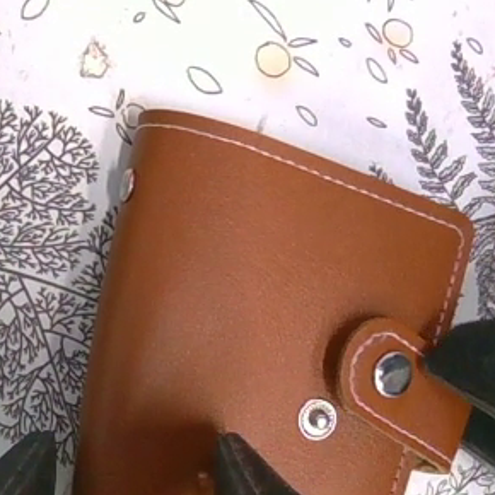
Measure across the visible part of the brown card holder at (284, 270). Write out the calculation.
Physical size: about 8.3 cm
Edge pixels: (89, 370), (460, 436)
Size in pixels = sqrt((460 - 89)^2 + (436 - 370)^2) = 377 px
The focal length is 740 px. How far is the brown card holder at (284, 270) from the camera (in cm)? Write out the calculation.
Distance = focal length * physical size / size in pixels = 740 * 8.3 / 377 = 16.3 cm
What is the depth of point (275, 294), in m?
0.150
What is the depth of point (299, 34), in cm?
16.6
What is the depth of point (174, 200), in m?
0.144
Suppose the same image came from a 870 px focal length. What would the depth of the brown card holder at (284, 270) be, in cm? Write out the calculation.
Distance = focal length * physical size / size in pixels = 870 * 8.3 / 377 = 19.2 cm
